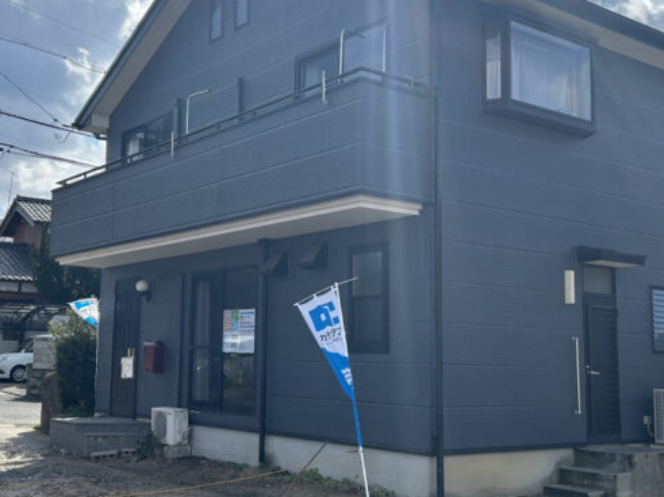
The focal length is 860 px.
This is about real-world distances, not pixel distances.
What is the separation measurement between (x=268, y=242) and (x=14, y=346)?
20997mm

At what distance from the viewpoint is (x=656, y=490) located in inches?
383

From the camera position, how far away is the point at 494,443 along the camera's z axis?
9334mm

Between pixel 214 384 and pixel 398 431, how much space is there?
3700 mm

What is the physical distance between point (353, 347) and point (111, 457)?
4.61 m

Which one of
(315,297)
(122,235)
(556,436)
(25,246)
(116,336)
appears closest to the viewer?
(315,297)

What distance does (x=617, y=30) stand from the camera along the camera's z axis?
11.0 m

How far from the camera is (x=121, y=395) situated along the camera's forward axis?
14.1 meters

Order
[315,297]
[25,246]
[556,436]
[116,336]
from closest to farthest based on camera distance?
[315,297], [556,436], [116,336], [25,246]

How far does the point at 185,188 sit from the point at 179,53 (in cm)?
351

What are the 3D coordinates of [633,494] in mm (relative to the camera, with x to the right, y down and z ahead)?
(3244, 2664, 9466)

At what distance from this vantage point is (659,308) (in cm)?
1161

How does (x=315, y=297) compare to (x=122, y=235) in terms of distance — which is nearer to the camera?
(x=315, y=297)

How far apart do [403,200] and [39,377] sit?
16.0 meters

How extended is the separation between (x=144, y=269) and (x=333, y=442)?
5.29 m

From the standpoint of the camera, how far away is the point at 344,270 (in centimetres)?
995

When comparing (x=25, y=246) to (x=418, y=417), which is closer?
(x=418, y=417)

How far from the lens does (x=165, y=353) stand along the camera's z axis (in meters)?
13.0

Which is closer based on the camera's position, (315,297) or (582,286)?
(315,297)

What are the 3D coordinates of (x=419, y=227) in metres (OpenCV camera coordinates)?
(0.93, -0.22, 9.25)

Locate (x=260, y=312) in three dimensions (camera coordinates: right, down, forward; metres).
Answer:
(-0.92, 0.83, 10.98)

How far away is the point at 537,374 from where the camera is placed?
9895mm

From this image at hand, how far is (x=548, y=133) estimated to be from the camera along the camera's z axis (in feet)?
34.7
